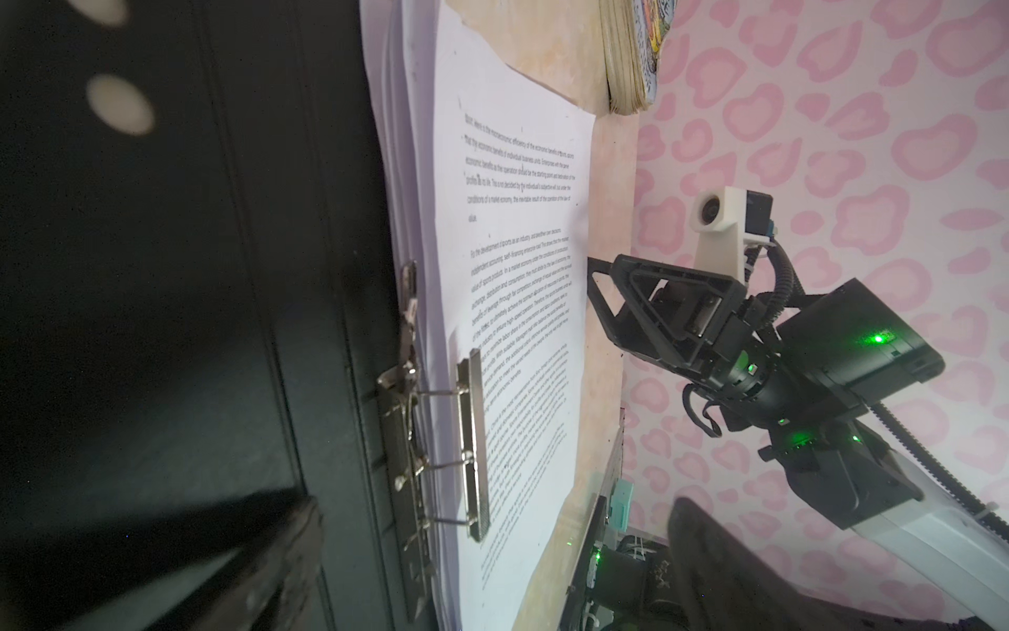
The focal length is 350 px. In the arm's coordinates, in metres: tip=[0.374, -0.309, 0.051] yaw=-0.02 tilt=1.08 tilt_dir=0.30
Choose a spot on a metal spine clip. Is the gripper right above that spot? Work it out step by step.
Metal spine clip: pixel (401, 393)
Going straight down, the gripper lands at: (368, 470)
Gap right in the image ≈ 0.012 m
Gap up in the image ≈ 0.021 m
Image right, in the arm's axes = (cos(yaw), sin(yaw)) = (cos(-0.02), sin(-0.02)) = (1.000, -0.020)
Image up, in the arm's axes = (-sin(yaw), cos(yaw)) = (0.020, 1.000)
Move = gap right × image right + gap up × image up = 0.012 × (1.000, -0.020) + 0.021 × (0.020, 1.000) = (0.012, 0.021) m
New position = tip + move = (0.374, -0.309) + (0.012, 0.021) = (0.386, -0.288) m
Length of the move = √(0.012² + 0.021²) = 0.024 m
Lined up (within 0.02 m)? 0.024 ≥ 0.02, so no
